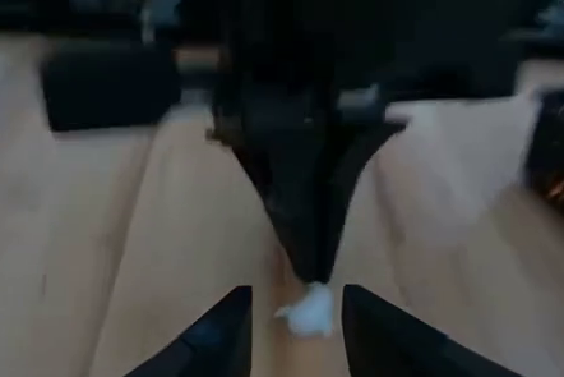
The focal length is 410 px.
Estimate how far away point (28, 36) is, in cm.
39.1
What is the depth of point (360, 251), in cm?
21.7
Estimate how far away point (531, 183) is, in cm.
25.6
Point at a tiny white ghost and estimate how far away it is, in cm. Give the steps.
Pixel: (310, 313)
Opposite edges: (278, 309), (333, 309)
Span in the image = 333 - 278 = 55 px
Real span ~ 2.5 cm
Depth = focal length * real span / span in the image = 410 * 2.5 / 55 = 18.6 cm
